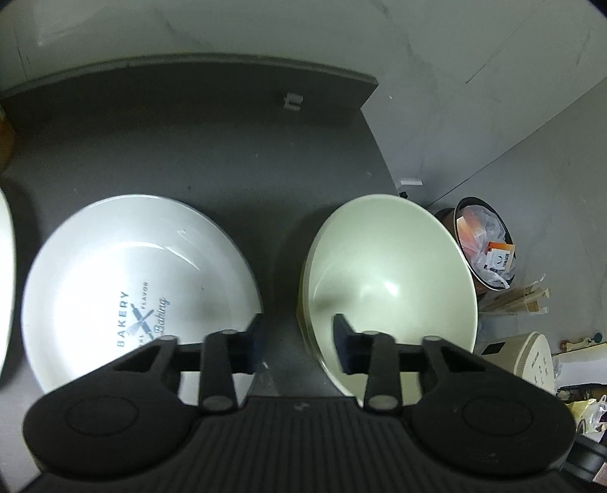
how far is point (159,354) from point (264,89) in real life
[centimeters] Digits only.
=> 26.8
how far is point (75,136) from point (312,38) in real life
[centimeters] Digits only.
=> 24.9
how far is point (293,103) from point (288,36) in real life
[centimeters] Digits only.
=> 7.9
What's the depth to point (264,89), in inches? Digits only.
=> 10.1
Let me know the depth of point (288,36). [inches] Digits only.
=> 8.5
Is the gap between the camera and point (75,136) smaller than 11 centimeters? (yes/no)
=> No.
